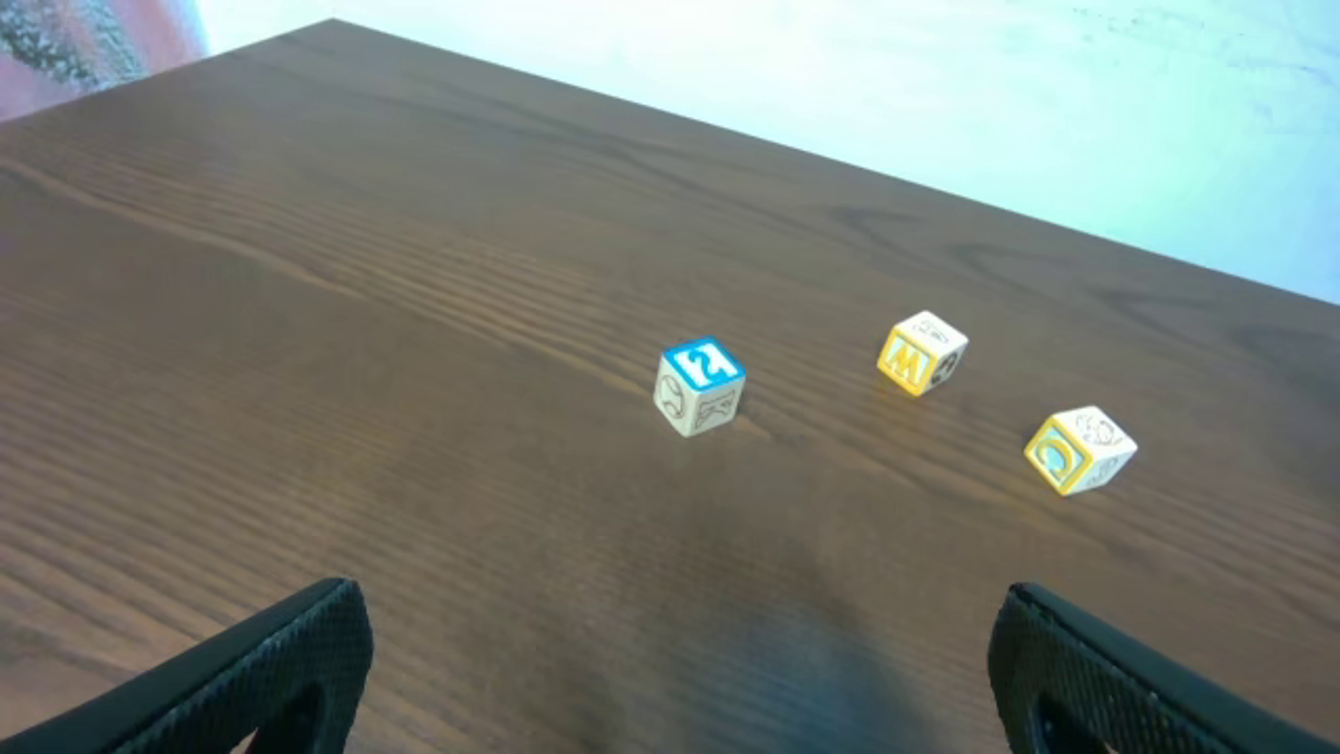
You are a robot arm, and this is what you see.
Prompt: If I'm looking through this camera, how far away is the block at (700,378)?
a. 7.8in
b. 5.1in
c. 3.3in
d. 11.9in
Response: d

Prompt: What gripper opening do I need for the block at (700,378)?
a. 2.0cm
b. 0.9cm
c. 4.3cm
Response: c

